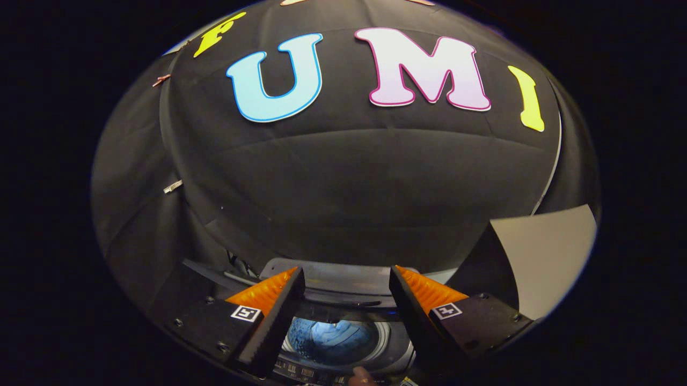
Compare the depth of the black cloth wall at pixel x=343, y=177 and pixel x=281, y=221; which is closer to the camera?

The black cloth wall at pixel x=343, y=177 is closest.

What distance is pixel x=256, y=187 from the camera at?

Approximately 57.7 cm.

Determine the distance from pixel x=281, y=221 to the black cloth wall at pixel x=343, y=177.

About 34.2 cm apart.

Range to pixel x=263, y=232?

Roughly 72.6 cm from the viewpoint.

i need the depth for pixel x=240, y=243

Roughly 77.1 cm.

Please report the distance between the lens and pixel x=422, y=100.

33.9 cm.

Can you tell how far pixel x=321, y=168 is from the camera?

Around 49.8 cm.

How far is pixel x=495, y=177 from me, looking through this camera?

Estimated at 41.3 cm.

